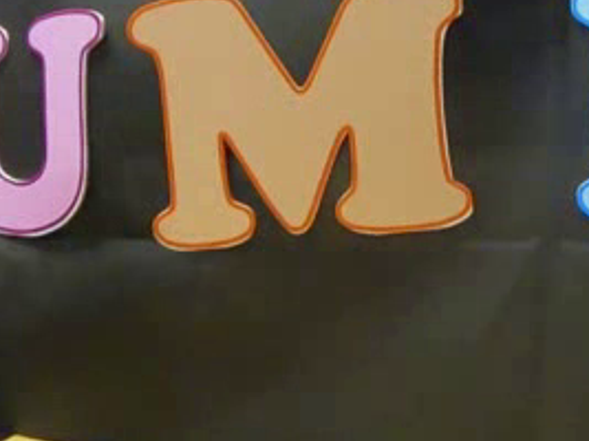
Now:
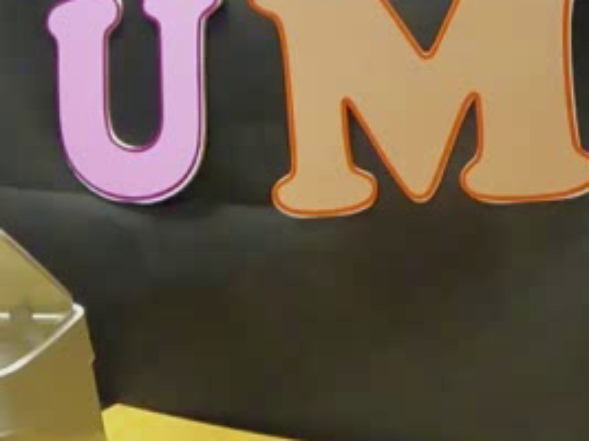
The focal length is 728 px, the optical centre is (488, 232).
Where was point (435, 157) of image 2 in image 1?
[311, 190]
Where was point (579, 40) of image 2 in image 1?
[450, 73]
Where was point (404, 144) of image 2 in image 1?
[281, 177]
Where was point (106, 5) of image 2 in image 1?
out of view
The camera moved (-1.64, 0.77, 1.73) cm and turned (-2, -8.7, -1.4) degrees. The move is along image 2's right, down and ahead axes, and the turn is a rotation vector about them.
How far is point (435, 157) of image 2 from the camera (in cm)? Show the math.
In image 1: (311, 190)
Lens distortion: too large to triangulate
Estimated depth ≈ 75.1 cm
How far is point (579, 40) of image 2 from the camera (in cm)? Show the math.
In image 1: (450, 73)
Lens distortion: too large to triangulate
Estimated depth ≈ 70.1 cm
